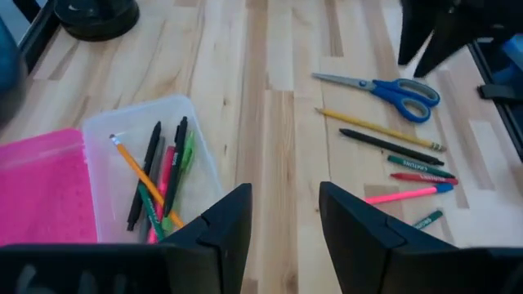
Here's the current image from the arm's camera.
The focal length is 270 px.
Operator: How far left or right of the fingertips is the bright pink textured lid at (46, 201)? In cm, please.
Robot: About 26.6 centimetres left.
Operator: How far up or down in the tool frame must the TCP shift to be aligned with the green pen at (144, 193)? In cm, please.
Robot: In the end effector's frame, the vertical correction needed to align with the green pen at (144, 193) is 9.6 centimetres down.
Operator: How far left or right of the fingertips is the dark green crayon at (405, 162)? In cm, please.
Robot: About 18.0 centimetres right.
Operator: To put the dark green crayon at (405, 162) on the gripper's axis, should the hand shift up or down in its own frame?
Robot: Shift down.
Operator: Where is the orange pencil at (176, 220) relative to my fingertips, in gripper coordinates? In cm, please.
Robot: You'd move 10.7 centimetres left, 12.0 centimetres down and 15.4 centimetres forward.
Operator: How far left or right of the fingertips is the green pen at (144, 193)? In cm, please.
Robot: About 14.8 centimetres left.
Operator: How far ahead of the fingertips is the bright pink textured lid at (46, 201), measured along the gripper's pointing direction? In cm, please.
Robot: 17.2 centimetres along the approach axis.
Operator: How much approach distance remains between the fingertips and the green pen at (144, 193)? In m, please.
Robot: 0.172 metres forward.
